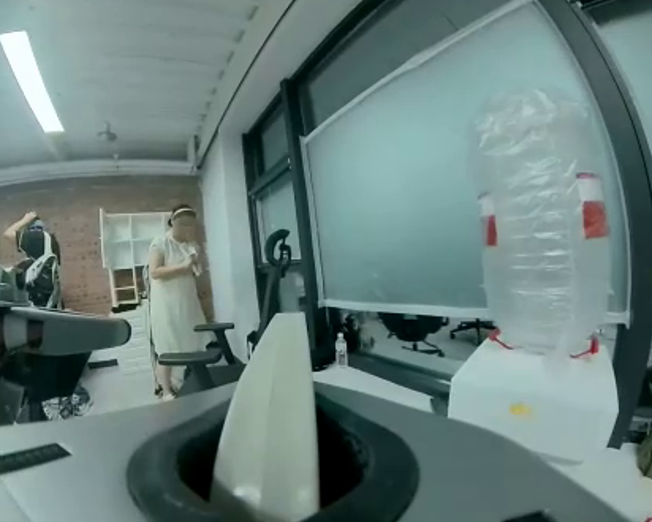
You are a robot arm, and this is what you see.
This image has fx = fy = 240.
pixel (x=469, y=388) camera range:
40 cm
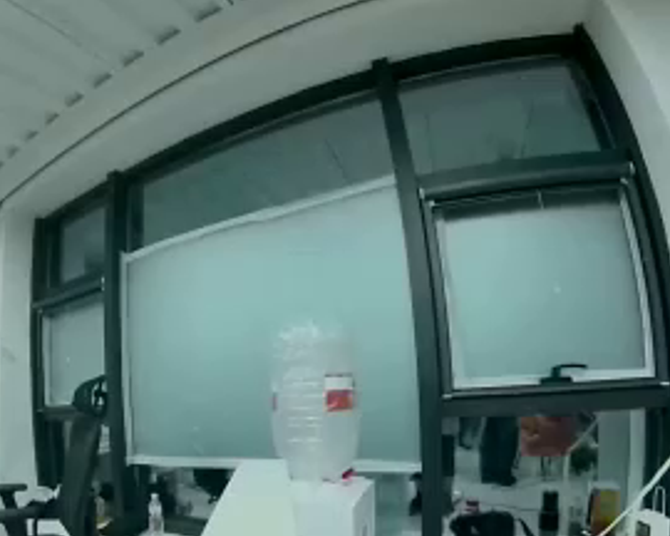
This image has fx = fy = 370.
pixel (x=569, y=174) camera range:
141 cm
